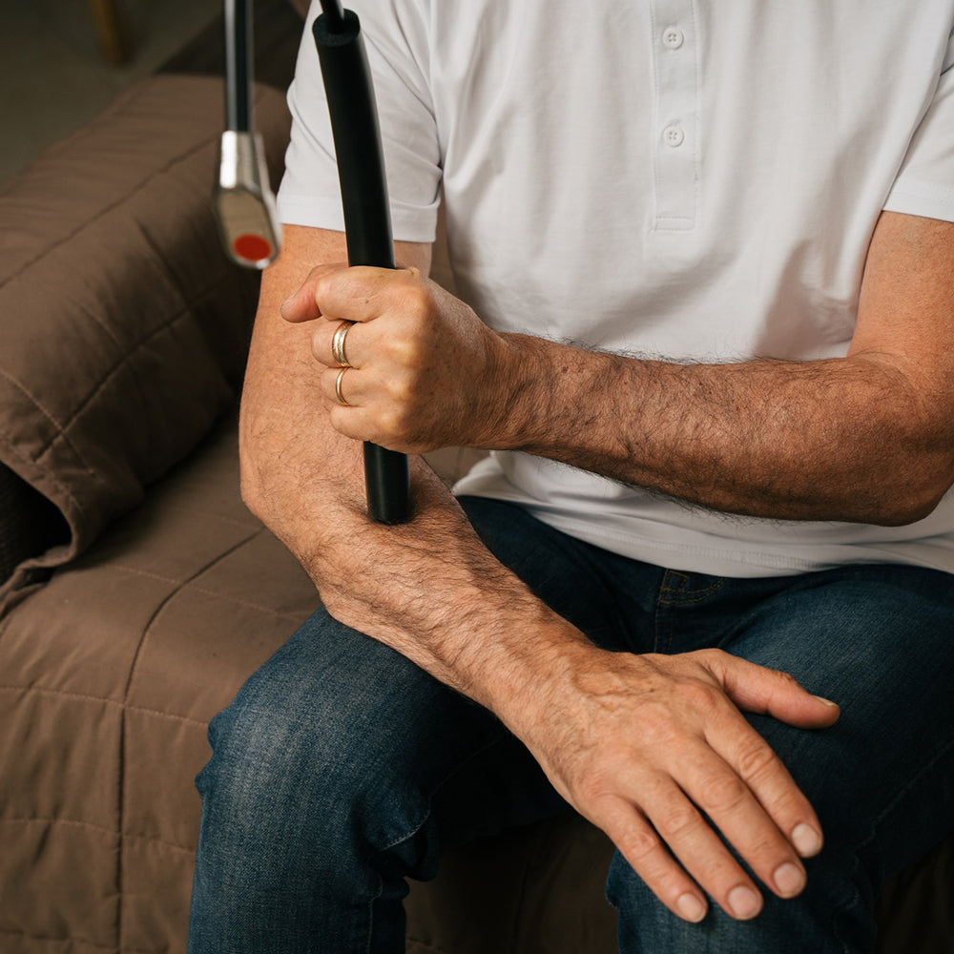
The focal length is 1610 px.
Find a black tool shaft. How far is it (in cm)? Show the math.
Location: (362, 212)
Endpoints: (335, 2), (392, 521)
Size in pixels = √((392 - 335)² + (521 - 2)²) = 522 px
Actual size ≈ 28.0 cm
Depth = focal length · actual size / size in pixels = 1610 · 28.0 / 522 = 86.4 cm
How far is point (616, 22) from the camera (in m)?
1.084
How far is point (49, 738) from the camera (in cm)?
123.9
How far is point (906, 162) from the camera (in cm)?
106.2
